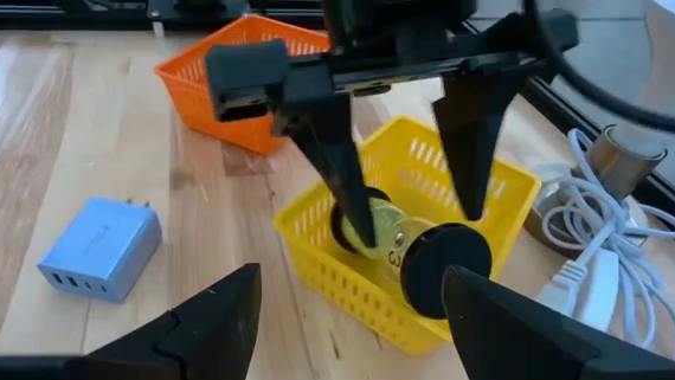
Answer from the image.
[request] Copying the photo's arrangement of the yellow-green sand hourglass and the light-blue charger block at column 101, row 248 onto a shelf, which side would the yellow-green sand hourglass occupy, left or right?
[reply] Right.
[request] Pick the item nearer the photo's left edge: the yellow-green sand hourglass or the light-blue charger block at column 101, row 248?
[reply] The light-blue charger block.
